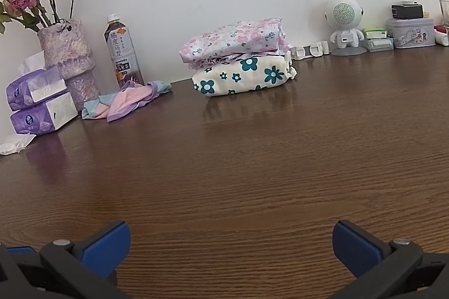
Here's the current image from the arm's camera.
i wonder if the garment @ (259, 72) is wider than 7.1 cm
No.
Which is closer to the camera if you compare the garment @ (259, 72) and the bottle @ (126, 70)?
The garment.
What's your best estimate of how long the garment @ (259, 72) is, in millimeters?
167 mm.
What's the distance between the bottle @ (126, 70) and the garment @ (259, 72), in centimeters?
38 cm.
